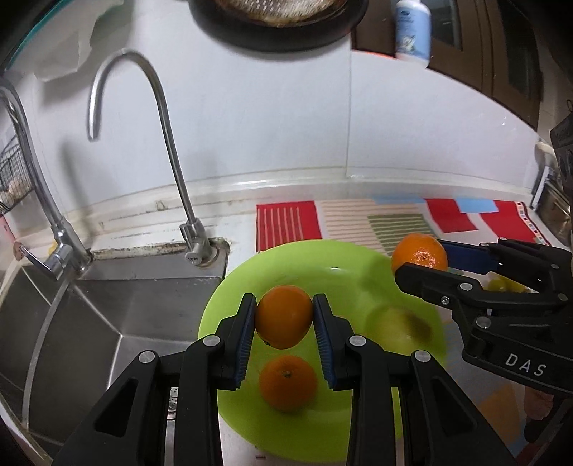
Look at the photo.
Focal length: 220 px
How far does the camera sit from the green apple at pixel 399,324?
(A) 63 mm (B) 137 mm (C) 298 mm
(B) 137 mm
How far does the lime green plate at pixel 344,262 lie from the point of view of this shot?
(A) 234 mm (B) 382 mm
(A) 234 mm
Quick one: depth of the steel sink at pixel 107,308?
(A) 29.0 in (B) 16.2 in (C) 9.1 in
(C) 9.1 in
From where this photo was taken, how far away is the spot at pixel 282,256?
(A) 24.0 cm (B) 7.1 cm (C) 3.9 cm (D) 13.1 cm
(A) 24.0 cm
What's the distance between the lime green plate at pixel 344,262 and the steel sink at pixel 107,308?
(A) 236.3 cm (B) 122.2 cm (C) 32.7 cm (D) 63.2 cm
(C) 32.7 cm
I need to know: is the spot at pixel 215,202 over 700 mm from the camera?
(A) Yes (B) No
(B) No
